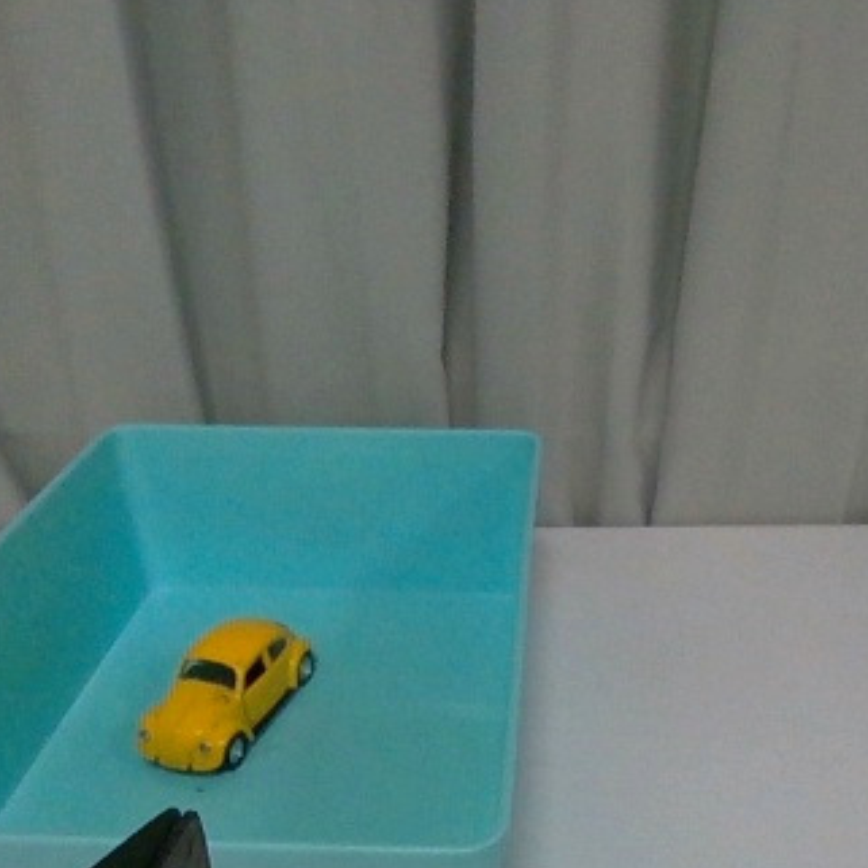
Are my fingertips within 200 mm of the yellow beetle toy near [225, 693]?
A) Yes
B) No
B
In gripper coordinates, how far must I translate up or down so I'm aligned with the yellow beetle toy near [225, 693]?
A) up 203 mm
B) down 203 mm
B
